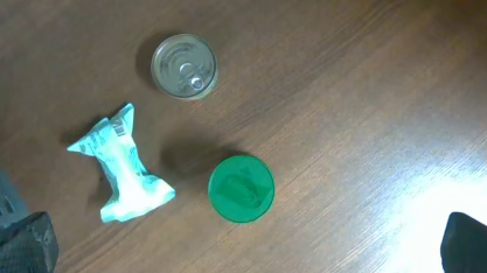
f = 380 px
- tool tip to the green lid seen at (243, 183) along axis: 22.9 cm
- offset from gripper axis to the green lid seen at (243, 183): left by 0.9 cm; down by 16.4 cm
